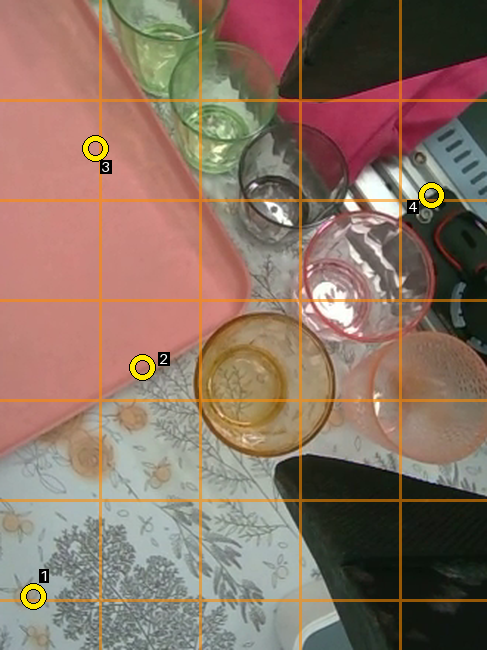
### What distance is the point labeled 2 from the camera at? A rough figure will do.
16 inches

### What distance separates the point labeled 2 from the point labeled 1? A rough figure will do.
7 inches

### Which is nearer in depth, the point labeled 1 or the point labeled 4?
The point labeled 1

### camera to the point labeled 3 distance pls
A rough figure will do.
17 inches

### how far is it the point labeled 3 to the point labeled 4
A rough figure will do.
11 inches

